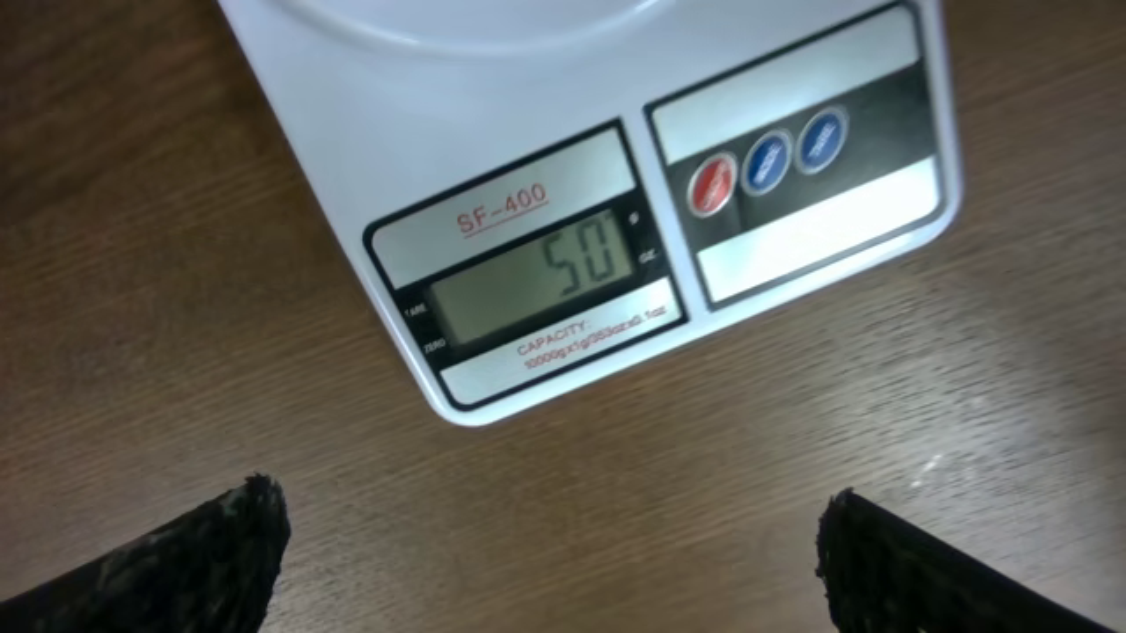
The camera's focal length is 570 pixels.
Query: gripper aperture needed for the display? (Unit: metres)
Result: 0.018
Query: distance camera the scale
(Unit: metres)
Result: 0.138
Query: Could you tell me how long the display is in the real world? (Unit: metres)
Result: 0.050
